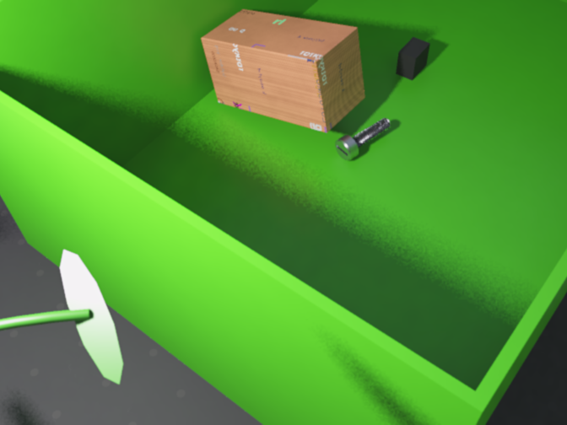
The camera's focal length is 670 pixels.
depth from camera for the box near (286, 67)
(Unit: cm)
59.5 cm
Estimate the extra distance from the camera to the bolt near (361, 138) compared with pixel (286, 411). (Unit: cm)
20.7 cm
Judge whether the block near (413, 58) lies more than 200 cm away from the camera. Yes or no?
no
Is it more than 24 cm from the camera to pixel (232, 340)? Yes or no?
yes
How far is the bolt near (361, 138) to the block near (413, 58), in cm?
11.5 cm
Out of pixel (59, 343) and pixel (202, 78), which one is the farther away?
pixel (202, 78)
